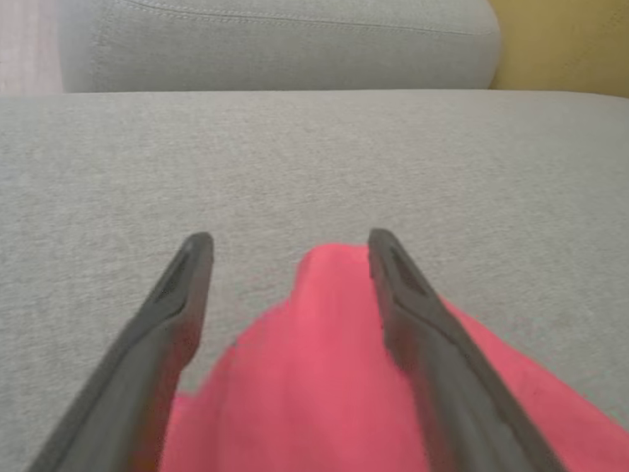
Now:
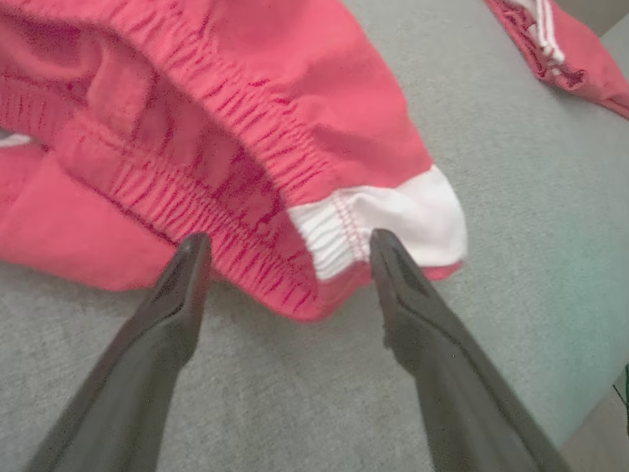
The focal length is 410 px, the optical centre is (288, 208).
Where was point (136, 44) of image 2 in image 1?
out of view
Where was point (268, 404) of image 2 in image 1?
out of view
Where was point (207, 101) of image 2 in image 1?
out of view
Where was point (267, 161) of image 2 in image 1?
out of view
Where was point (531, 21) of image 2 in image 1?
out of view
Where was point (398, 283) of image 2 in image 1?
on the gripper
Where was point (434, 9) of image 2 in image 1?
out of view
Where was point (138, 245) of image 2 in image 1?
out of view
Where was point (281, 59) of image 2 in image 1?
out of view
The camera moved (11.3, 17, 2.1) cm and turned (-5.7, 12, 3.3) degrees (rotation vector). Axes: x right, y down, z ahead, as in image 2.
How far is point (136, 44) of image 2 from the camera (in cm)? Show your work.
Match in image 1: out of view, so can't triangulate
Depth by eye: about 10.2 cm
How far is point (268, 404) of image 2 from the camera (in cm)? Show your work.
Match in image 1: out of view, so can't triangulate
Depth by eye: about 13.5 cm
